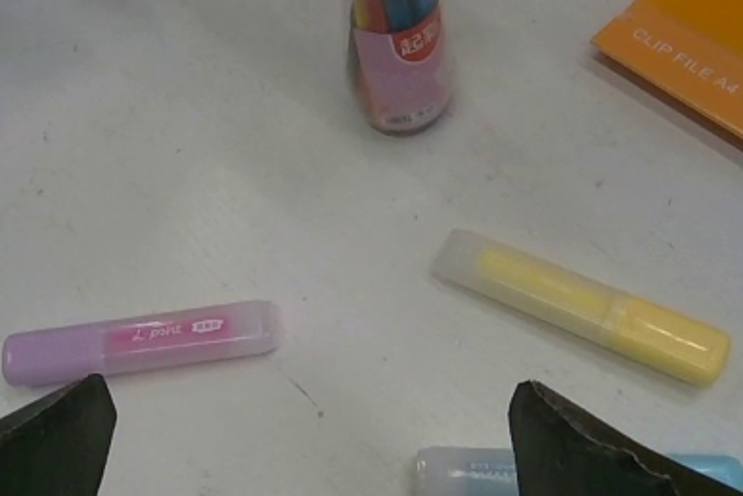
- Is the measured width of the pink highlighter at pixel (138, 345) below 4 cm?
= yep
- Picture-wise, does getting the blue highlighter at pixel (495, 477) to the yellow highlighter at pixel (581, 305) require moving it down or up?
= up
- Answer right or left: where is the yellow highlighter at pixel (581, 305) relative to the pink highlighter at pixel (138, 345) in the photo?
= right
